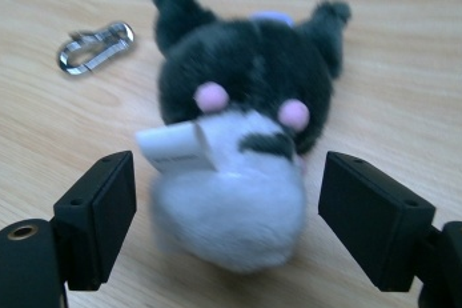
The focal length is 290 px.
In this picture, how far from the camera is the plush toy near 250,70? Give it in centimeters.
10.4

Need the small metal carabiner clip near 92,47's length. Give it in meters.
0.047

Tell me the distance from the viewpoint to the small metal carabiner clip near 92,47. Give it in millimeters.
181

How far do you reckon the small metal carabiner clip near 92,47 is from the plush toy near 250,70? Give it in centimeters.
12.3

